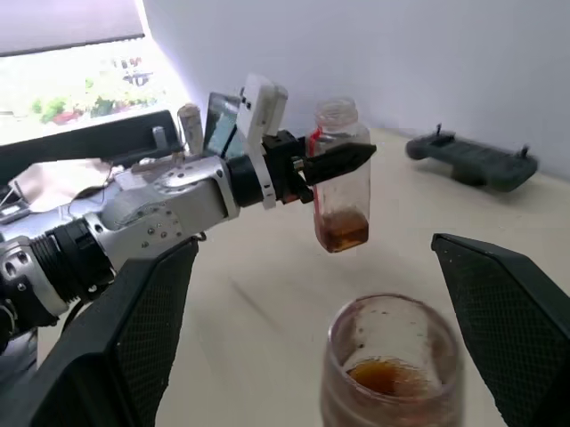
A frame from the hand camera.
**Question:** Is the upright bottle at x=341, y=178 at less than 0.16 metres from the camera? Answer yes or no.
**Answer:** No

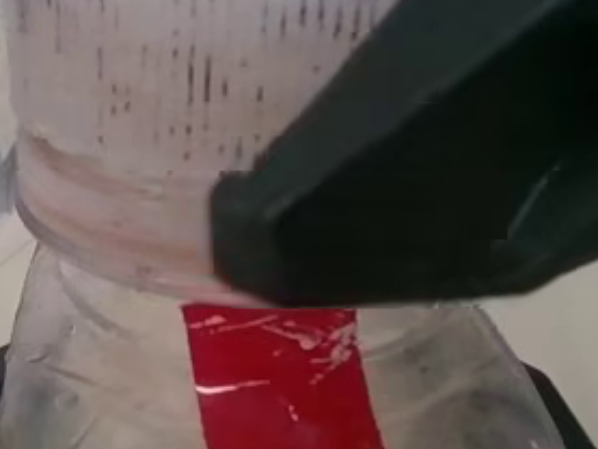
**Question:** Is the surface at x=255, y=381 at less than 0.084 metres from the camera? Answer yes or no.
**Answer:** Yes

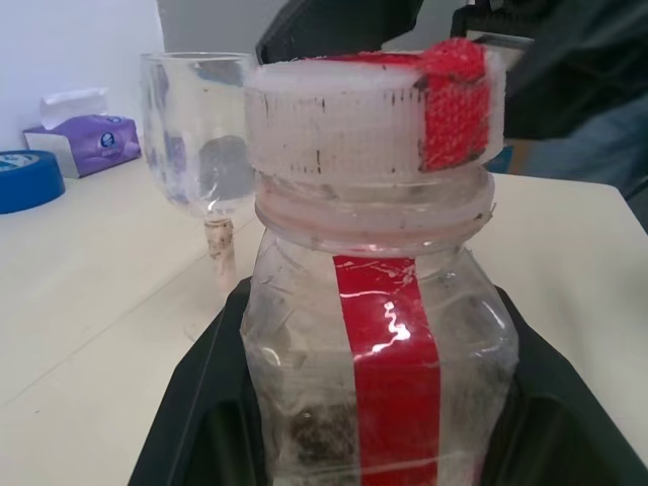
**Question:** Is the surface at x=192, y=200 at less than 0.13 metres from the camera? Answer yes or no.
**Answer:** No

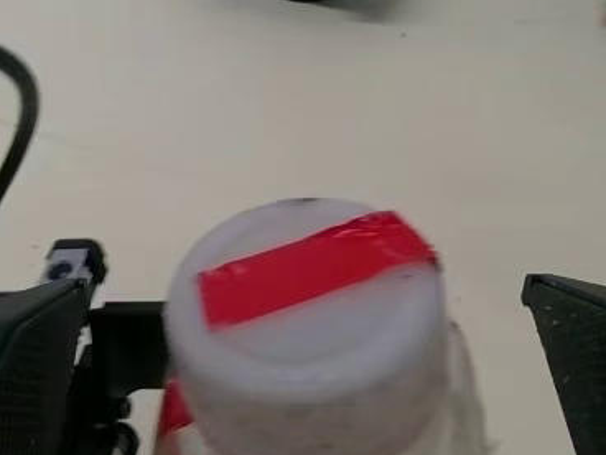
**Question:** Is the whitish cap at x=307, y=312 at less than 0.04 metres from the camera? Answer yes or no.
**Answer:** No

